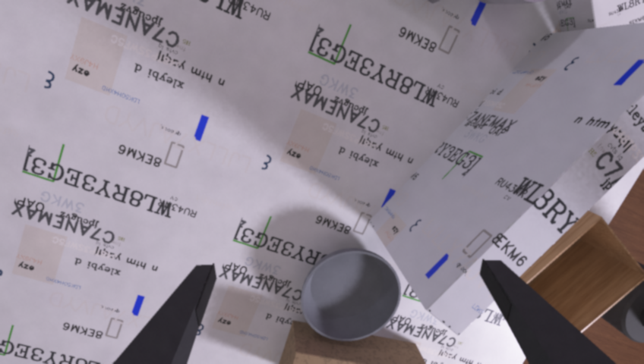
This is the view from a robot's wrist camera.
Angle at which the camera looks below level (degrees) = 72
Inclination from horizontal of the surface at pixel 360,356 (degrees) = 90
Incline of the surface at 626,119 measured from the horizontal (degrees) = 0
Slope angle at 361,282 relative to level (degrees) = 0
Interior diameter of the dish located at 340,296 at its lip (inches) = 4
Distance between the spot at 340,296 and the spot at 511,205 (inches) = 9
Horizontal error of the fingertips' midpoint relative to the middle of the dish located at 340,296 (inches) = 7
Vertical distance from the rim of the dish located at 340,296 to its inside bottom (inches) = 1
